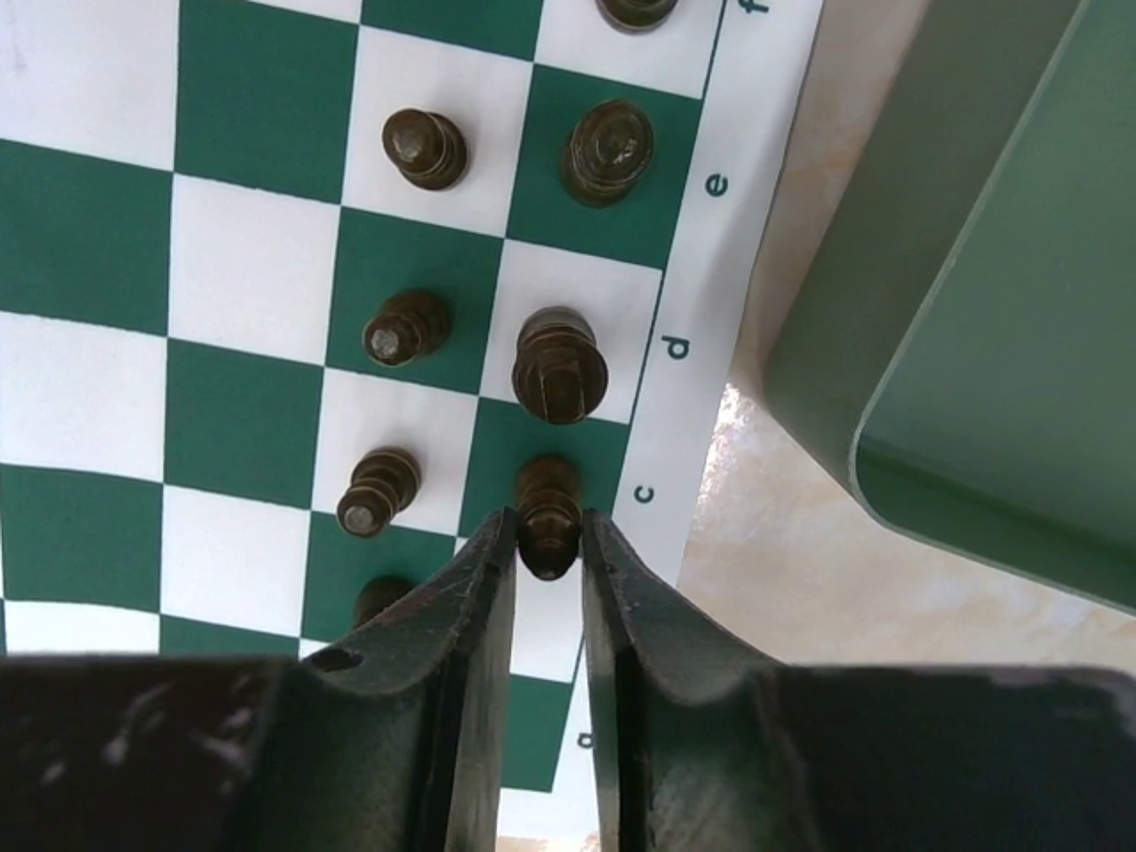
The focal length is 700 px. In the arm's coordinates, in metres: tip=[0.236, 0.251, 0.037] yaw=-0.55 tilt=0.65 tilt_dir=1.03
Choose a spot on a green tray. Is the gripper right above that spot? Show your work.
Green tray: pixel (952, 368)
Where the gripper would land: (550, 526)
Offset right in the picture: about 0.096 m
Offset up in the picture: about 0.033 m
Picture right, in the arm's axes = (cos(yaw), sin(yaw)) = (cos(-0.55), sin(-0.55)) = (0.853, -0.523)
Picture up, in the arm's axes = (-sin(yaw), cos(yaw)) = (0.523, 0.853)
Move = offset right * picture right + offset up * picture up = 0.096 * (0.853, -0.523) + 0.033 * (0.523, 0.853) = (0.099, -0.022) m
Target = tip + move = (0.236, 0.251) + (0.099, -0.022) = (0.335, 0.229) m
Distance to move = sqrt(0.099^2 + (-0.022)^2) = 0.101 m
Lined up (within 0.02 m)? 0.101 >= 0.02, so no
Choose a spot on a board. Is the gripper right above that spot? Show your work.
Board: pixel (210, 222)
Where the gripper would land: (550, 526)
Offset right in the picture: about -0.076 m
Offset up in the picture: about 0.063 m
Picture right, in the arm's axes = (cos(yaw), sin(yaw)) = (cos(-0.55), sin(-0.55)) = (0.853, -0.523)
Picture up, in the arm's axes = (-sin(yaw), cos(yaw)) = (0.523, 0.853)
Move = offset right * picture right + offset up * picture up = -0.076 * (0.853, -0.523) + 0.063 * (0.523, 0.853) = (-0.032, 0.093) m
Target = tip + move = (0.236, 0.251) + (-0.032, 0.093) = (0.204, 0.344) m
Distance to move = sqrt((-0.032)^2 + 0.093^2) = 0.098 m
Lined up (within 0.02 m)? 0.098 >= 0.02, so no
